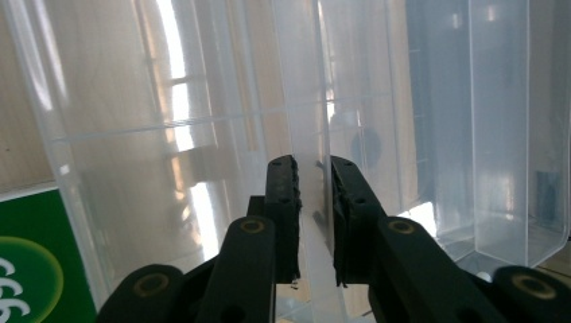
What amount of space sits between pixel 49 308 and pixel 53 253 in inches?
1.17

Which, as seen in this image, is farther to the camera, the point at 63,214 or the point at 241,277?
the point at 63,214

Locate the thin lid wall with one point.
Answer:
[303,101]

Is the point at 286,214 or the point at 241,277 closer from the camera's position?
the point at 241,277

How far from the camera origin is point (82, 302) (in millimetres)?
162

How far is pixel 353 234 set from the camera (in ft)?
0.252

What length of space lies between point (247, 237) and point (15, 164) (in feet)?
0.735

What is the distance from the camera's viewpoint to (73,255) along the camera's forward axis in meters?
0.158

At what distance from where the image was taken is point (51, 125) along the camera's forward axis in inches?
7.99

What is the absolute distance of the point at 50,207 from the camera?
0.493ft

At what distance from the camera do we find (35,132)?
206mm

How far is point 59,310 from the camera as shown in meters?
0.156

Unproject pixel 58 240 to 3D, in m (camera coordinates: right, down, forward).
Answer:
(-0.120, 0.042, 0.154)

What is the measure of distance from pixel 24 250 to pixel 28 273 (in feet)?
0.040

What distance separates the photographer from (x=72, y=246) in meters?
0.157

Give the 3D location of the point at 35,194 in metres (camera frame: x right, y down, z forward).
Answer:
(-0.126, 0.017, 0.147)
